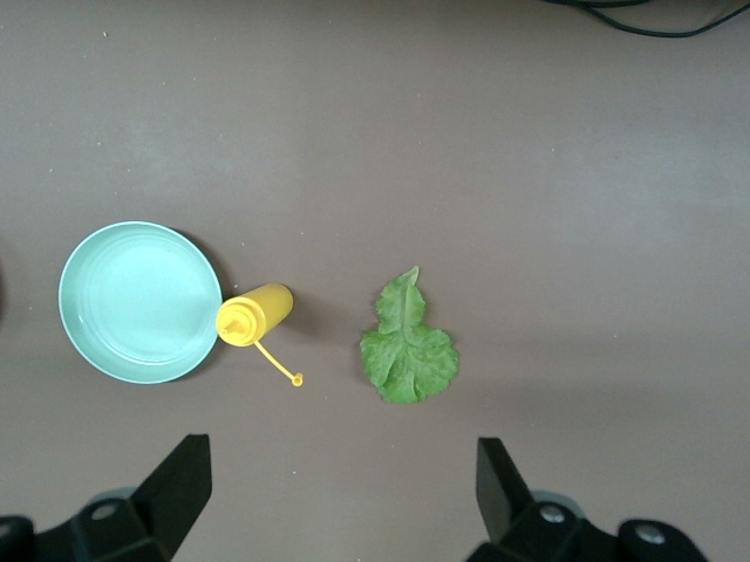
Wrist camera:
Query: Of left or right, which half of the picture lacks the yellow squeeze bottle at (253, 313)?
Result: right
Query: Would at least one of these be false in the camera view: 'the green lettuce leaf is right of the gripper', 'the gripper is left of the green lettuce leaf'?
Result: no
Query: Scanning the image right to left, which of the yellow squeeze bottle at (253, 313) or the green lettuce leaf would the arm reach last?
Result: the yellow squeeze bottle
